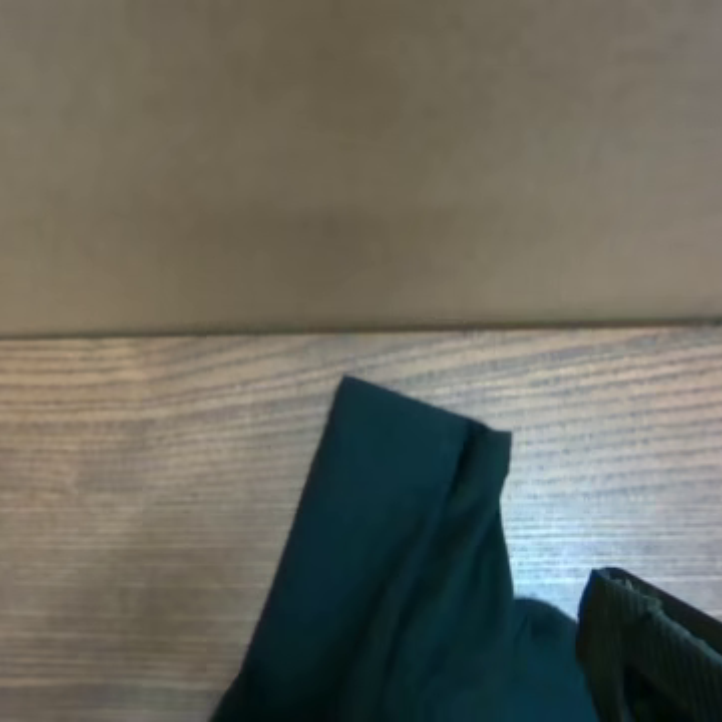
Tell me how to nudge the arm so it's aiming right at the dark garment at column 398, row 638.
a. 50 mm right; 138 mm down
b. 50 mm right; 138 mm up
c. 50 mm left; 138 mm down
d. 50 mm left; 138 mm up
a

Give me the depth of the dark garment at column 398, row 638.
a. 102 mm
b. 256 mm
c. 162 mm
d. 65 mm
b

